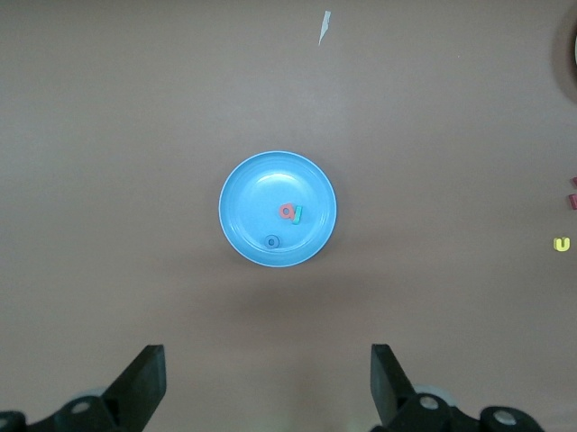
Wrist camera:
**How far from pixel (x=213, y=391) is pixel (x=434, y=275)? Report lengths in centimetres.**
Roughly 47.0 cm in a straight line.

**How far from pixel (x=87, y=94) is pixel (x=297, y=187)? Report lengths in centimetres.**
Roughly 38.6 cm in a straight line.

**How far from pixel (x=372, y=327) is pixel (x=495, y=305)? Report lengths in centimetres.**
Roughly 23.0 cm in a straight line.

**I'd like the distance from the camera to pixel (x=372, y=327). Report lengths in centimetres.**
Pixel (x=372, y=327) sits about 64.6 cm away.

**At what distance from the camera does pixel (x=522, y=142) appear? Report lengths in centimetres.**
Roughly 59.4 cm.

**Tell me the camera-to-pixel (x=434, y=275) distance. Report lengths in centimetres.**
63.1 cm, roughly.

